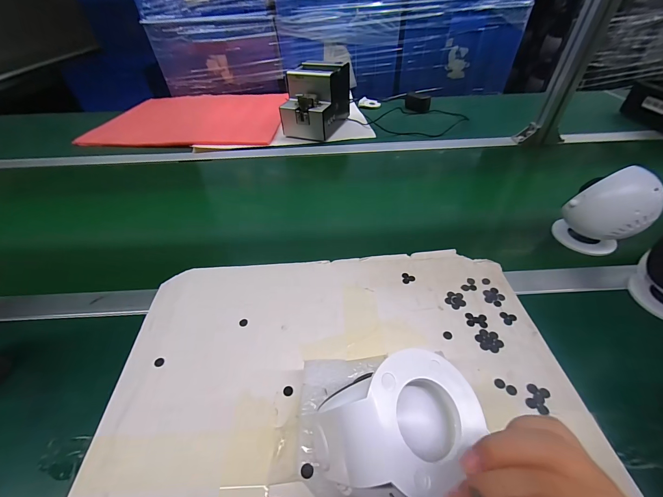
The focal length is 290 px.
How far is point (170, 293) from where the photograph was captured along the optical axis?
0.413m

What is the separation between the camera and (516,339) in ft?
1.143

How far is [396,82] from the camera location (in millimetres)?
1059

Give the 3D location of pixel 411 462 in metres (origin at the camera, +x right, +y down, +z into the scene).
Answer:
(0.047, 0.125, 0.170)

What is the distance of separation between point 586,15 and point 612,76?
84.5cm

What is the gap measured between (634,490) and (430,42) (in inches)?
45.99

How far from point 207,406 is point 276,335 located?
0.337 feet

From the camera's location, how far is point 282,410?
301 mm

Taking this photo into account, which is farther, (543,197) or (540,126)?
(543,197)

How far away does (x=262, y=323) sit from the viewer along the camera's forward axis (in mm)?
378

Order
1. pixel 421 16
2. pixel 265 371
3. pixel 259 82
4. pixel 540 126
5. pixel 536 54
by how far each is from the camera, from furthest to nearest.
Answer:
pixel 536 54
pixel 259 82
pixel 421 16
pixel 540 126
pixel 265 371

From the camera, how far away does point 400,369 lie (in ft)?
0.651

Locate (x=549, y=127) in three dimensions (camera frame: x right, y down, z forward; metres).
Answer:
(0.527, -0.292, 0.701)

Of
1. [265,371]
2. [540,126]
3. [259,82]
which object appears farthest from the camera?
[259,82]

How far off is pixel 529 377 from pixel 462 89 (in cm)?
111.6

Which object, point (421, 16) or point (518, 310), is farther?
point (421, 16)

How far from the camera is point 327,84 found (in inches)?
28.12

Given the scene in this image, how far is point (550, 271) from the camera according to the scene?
0.562m

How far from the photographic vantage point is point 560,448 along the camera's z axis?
5.36 inches

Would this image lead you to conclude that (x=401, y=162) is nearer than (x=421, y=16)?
No

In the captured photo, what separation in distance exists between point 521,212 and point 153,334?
96.6cm

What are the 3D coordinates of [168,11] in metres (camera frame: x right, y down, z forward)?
(-0.494, -0.719, 0.879)

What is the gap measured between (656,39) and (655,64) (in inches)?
3.86
